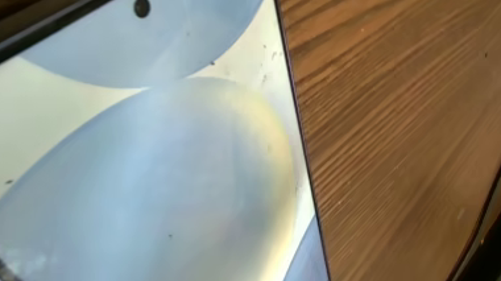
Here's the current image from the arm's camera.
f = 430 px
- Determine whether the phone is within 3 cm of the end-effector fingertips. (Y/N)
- N
